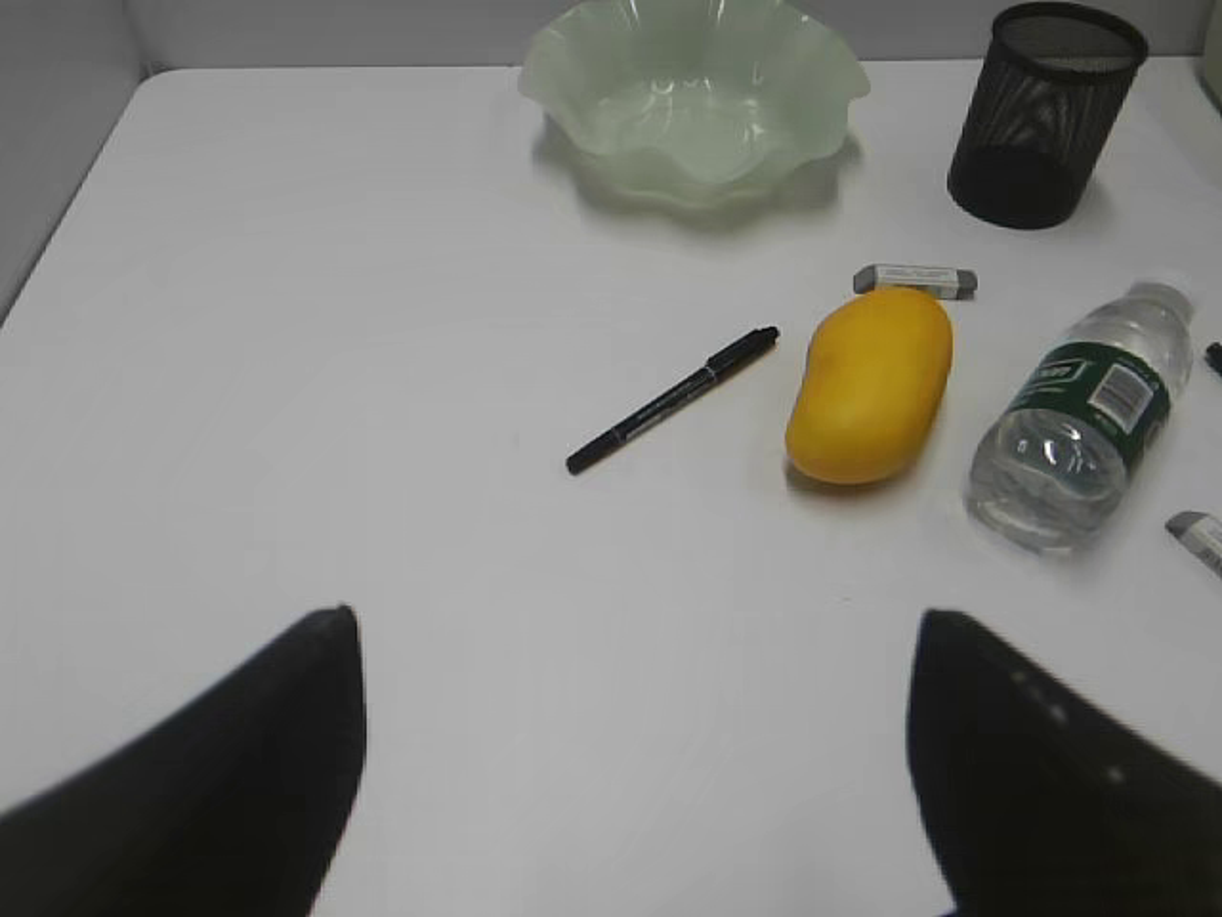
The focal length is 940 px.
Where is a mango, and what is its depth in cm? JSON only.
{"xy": [871, 384], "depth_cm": 41.4}
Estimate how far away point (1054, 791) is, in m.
0.083
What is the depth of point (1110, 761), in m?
0.082
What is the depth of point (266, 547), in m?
0.416
